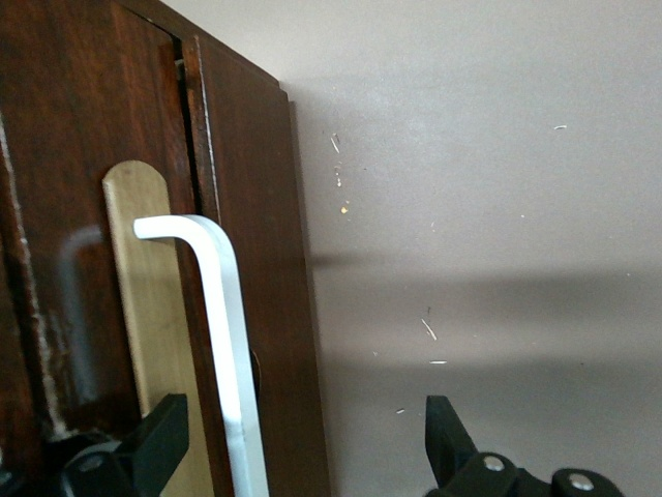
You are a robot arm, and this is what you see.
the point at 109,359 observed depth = 127 millimeters
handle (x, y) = 222,312
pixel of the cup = no cup visible
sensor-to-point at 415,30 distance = 250 millimeters
